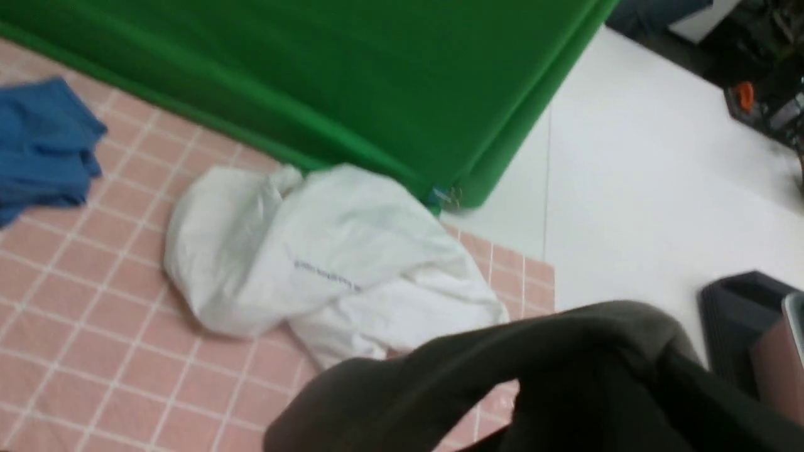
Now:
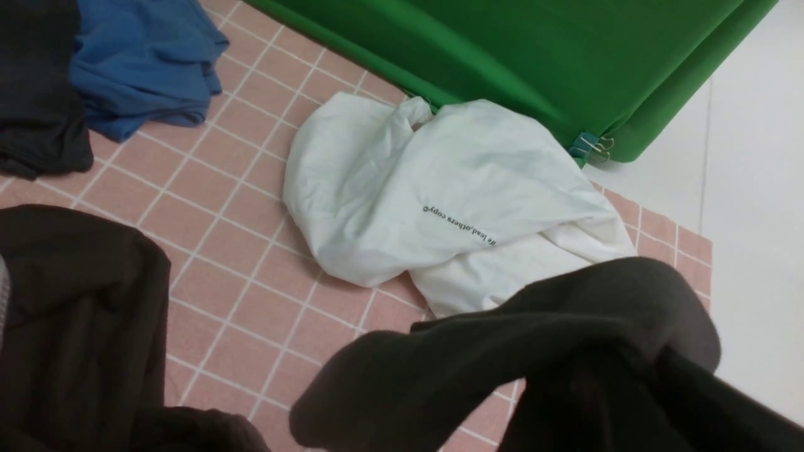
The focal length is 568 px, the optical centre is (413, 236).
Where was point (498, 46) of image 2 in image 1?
[352, 119]
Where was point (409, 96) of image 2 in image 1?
[282, 164]
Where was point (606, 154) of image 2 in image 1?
[456, 203]
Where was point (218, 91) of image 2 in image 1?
[99, 175]
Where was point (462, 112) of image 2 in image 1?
[326, 178]
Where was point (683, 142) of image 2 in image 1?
[527, 186]
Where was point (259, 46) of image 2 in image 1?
[138, 130]
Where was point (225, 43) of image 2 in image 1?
[103, 130]
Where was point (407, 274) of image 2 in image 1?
[285, 322]
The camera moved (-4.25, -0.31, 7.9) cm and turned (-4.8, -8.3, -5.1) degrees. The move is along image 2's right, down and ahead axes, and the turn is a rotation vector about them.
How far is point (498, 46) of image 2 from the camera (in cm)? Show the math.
Match in image 1: (352, 119)
Lens distortion: small
Without the rotation = (352, 119) rotated by (4.8, 8.3, 5.1) degrees = (447, 68)
Shift in x = 447 - 498 = -51 px
Pixels from centre = 447 - 413 = 34 px
Depth = (focal length * move right - pixels from centre * move ahead) / shift = (568 * (-4.25) - 34 * 7.9) / (-51) = (-2414 - 268.6) / (-51) = -2682.6 / (-51) = 52.6 cm
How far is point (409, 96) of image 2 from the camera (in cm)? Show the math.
Match in image 1: (282, 164)
Lens distortion: small
Without the rotation = (282, 164) rotated by (4.8, 8.3, 5.1) degrees = (374, 109)
Shift in x = 374 - 409 = -35 px
Pixels from centre = 374 - 413 = -39 px
Depth = (focal length * move right - pixels from centre * move ahead) / shift = (568 * (-4.25) - (-39) * 7.9) / (-35) = (-2414 - (-308.1)) / (-35) = -2105.9 / (-35) = 60.2 cm
